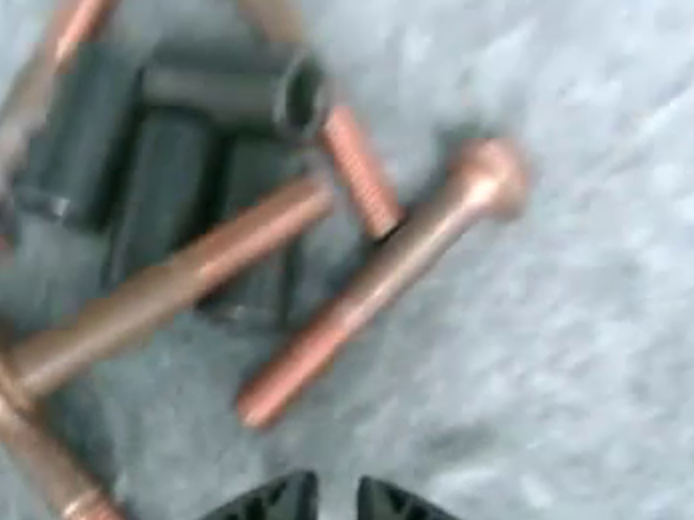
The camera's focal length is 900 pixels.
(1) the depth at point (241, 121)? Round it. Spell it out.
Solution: seven inches
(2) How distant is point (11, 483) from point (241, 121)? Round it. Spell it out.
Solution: three inches
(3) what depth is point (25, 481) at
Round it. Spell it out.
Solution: seven inches
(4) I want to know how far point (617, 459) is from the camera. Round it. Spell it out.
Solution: seven inches
